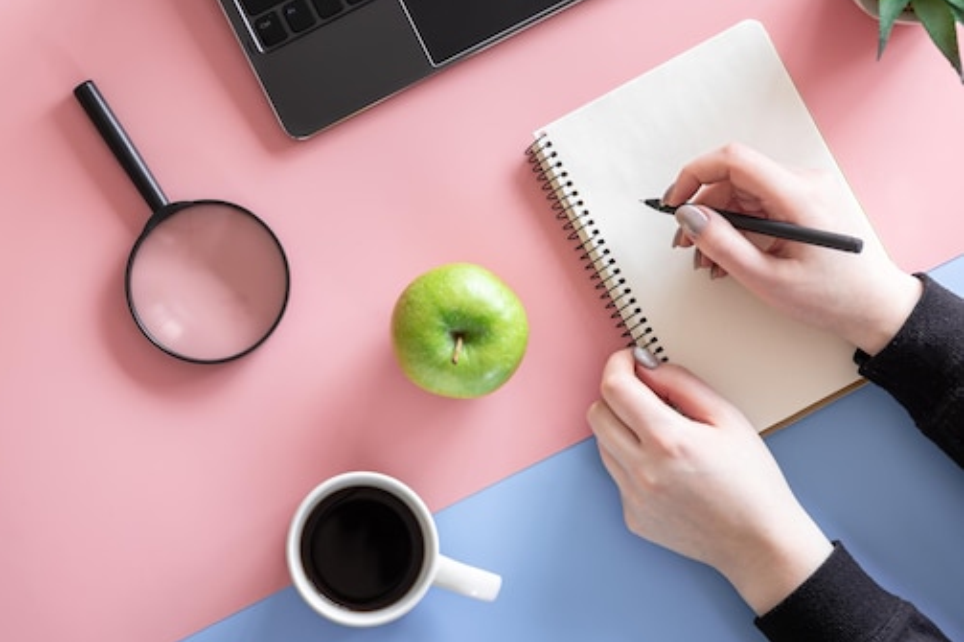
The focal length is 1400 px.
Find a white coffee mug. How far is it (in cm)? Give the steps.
Location: (372, 552)
Edge pixels: (290, 526), (499, 589)
Apparent size = √((499 − 290)² + (589 − 526)²) = 218 px
Actual size ≈ 12.1 cm
Depth = focal length × actual size / apparent size = 1400 × 12.1 / 218 = 77.7 cm
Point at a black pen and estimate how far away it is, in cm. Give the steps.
Location: (777, 229)
Edge pixels: (644, 202), (863, 246)
Apparent size = √((863 − 644)² + (246 − 202)²) = 223 px
Actual size ≈ 11.9 cm
Depth = focal length × actual size / apparent size = 1400 × 11.9 / 223 = 74.7 cm
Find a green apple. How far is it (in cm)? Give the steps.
Location: (459, 330)
Edge pixels: (393, 307), (522, 353)
Apparent size = √((522 − 393)² + (353 − 307)²) = 137 px
Actual size ≈ 7.4 cm
Depth = focal length × actual size / apparent size = 1400 × 7.4 / 137 = 75.6 cm
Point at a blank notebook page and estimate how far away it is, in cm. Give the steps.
Location: (642, 236)
Edge pixels: (658, 68), (777, 424)
Apparent size = √((777 − 658)² + (424 − 68)²) = 375 px
Actual size ≈ 21.4 cm
Depth = focal length × actual size / apparent size = 1400 × 21.4 / 375 = 79.9 cm
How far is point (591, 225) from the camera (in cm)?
79.5
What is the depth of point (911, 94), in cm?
80.9
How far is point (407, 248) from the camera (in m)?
0.807
